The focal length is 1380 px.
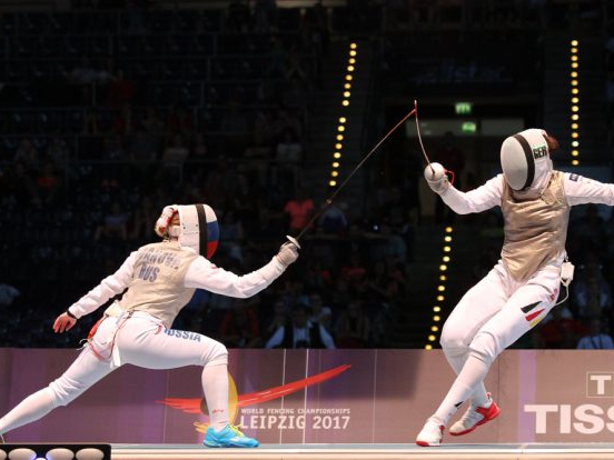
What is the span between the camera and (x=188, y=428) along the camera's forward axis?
10.4 metres

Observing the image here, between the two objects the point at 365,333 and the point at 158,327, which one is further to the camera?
the point at 365,333

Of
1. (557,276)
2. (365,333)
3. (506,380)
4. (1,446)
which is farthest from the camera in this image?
(365,333)

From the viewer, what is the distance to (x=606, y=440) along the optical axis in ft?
32.5

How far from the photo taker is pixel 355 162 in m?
16.1

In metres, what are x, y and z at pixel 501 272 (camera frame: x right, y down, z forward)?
(1.10, 0.24, 7.83)

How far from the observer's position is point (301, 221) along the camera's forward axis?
14.6m

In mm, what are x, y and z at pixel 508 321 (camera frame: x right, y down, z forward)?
(1098, 499, 7512)

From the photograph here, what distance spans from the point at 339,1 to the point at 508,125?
9.46 feet

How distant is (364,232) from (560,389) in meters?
4.51

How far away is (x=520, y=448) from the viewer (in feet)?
24.5

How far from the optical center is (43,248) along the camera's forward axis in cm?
1510

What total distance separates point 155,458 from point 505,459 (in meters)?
1.79

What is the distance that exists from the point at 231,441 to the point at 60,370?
325 cm

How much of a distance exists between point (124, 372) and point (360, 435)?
6.14ft

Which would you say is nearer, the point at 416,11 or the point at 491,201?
the point at 491,201

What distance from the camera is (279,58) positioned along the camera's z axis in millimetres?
16911

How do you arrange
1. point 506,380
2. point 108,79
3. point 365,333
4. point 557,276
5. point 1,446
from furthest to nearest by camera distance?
point 108,79, point 365,333, point 506,380, point 557,276, point 1,446

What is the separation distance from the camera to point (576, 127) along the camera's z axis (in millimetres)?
16202

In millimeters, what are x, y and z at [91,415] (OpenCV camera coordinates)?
(-1639, 1410, 10549)

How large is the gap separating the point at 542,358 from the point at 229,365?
2355 millimetres

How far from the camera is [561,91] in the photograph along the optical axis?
55.1 feet

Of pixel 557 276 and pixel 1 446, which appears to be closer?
pixel 1 446
